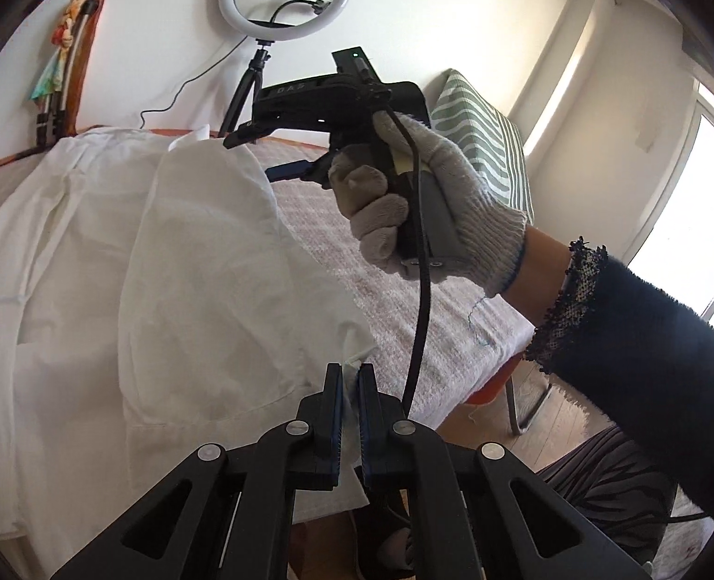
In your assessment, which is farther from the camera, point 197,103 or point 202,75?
point 197,103

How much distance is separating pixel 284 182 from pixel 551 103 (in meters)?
1.261

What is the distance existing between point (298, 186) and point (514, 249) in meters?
0.323

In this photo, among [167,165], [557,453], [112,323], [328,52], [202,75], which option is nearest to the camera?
[112,323]

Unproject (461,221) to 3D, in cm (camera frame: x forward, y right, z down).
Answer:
(17.3, 6.8, -4.5)

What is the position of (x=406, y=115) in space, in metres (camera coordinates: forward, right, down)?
(0.166, 0.034, -0.118)

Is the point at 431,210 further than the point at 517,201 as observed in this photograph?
No

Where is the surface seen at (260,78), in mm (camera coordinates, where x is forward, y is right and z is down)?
(422, -185, -415)

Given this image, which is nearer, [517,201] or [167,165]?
[167,165]

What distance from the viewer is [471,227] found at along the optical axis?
0.562ft

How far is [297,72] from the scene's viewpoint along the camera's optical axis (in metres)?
0.507

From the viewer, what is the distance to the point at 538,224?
3.900ft

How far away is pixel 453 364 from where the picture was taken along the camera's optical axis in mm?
250

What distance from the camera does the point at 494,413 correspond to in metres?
0.749

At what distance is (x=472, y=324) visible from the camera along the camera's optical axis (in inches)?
12.31

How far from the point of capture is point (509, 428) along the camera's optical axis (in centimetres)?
72.4

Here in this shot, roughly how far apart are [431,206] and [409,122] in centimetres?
5.9

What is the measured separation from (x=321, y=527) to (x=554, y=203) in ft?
5.024

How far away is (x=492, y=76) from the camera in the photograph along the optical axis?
2.491 feet

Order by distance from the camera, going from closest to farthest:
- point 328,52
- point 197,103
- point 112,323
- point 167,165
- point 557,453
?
point 112,323
point 167,165
point 197,103
point 328,52
point 557,453

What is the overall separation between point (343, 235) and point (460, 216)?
18.6cm

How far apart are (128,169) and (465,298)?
477 mm

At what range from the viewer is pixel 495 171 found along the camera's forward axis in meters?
0.783
